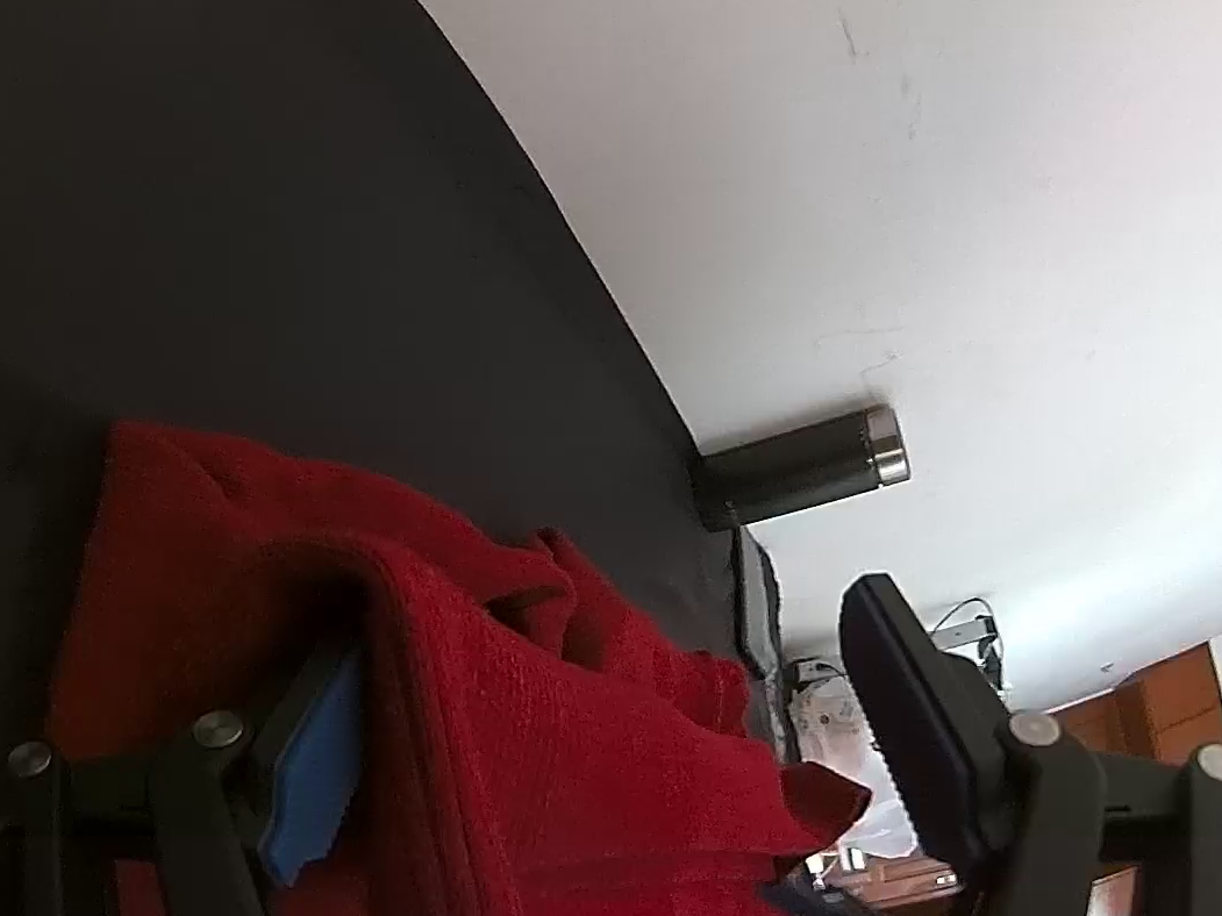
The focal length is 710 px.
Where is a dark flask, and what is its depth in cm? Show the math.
Position in the image: (795, 465)
Opposite edges: (787, 430), (810, 508)
Size in the image = sqrt((810 - 787)^2 + (508 - 430)^2) = 81 px
True size ≈ 7.0 cm
Depth = focal length * true size / size in the image = 710 * 7.0 / 81 = 61.4 cm
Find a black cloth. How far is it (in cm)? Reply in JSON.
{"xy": [59, 157], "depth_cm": 12.4}
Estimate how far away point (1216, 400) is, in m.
0.605
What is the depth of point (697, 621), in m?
0.508
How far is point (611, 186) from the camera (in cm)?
38.8
